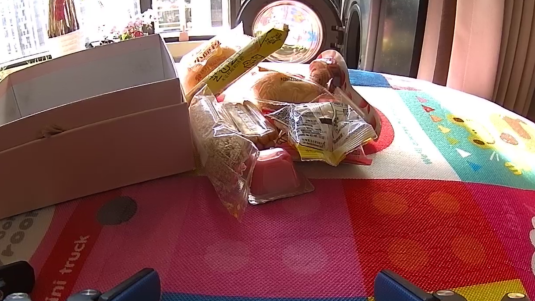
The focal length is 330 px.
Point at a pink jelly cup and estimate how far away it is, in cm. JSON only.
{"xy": [274, 172], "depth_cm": 20.1}
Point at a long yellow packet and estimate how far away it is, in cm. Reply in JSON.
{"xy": [249, 61], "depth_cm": 28.3}
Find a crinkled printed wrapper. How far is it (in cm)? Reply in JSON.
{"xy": [323, 131], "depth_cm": 20.6}
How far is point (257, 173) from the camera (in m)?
0.20
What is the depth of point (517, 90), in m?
0.47
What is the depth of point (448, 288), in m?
0.15
